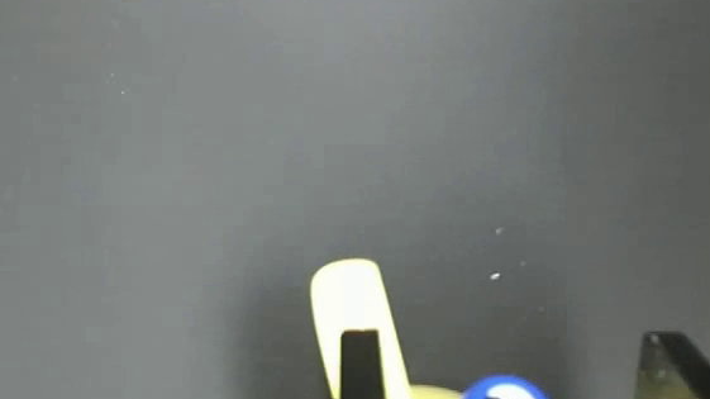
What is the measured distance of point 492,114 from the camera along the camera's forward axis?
0.268m

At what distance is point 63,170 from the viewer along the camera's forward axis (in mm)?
270

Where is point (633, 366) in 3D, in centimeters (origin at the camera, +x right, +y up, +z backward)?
(8.0, -4.8, -26.4)

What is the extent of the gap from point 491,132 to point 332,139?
4.6 cm

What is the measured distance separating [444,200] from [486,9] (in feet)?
0.182

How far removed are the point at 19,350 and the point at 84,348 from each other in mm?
19

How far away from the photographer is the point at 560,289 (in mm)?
265

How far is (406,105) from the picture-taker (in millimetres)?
269

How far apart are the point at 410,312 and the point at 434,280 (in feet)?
0.038

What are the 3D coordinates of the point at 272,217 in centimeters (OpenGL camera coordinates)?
(-2.4, -0.5, -26.8)

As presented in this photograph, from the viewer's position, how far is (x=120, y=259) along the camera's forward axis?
0.268 metres

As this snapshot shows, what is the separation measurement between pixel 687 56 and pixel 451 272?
9.1cm

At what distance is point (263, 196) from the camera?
0.880ft

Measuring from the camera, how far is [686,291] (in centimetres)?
26.5

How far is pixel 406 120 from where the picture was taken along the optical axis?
0.881 ft

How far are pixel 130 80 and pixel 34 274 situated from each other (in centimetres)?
6.3

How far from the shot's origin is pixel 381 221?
267mm

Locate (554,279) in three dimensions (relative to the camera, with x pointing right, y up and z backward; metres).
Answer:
(0.057, -0.023, -0.265)
